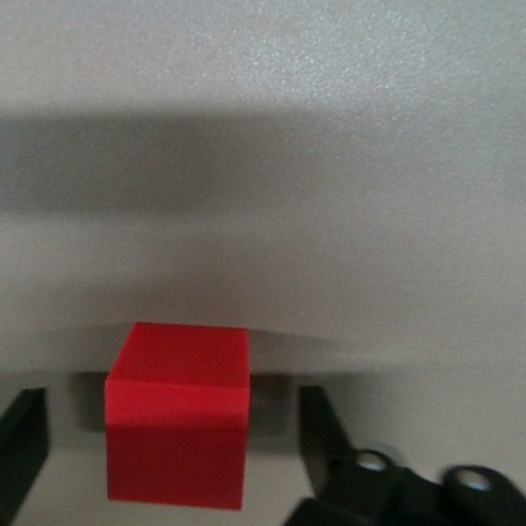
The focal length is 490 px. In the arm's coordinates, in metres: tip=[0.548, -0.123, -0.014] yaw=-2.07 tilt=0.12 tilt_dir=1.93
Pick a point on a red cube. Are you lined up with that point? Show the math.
Red cube: pixel (176, 432)
Where the gripper would land: (173, 401)
Offset right in the picture ≈ 0.007 m
Offset up in the picture ≈ 0.017 m, after correcting for the viewing angle (in raw pixels, the point is below the landing spot)
Picture right, in the arm's axes = (cos(yaw), sin(yaw)) = (cos(-2.07), sin(-2.07)) = (-0.479, -0.878)
Picture up, in the arm's axes = (-sin(yaw), cos(yaw)) = (0.878, -0.479)
Move = offset right × picture right + offset up × picture up = 0.007 × (-0.479, -0.878) + 0.017 × (0.878, -0.479) = (0.012, -0.014) m
Target = tip + move = (0.548, -0.123) + (0.012, -0.014) = (0.560, -0.137) m
Length of the move = √(0.012² + (-0.014)²) = 0.018 m
Lined up (within 0.02 m)? 0.018 < 0.02, so yes
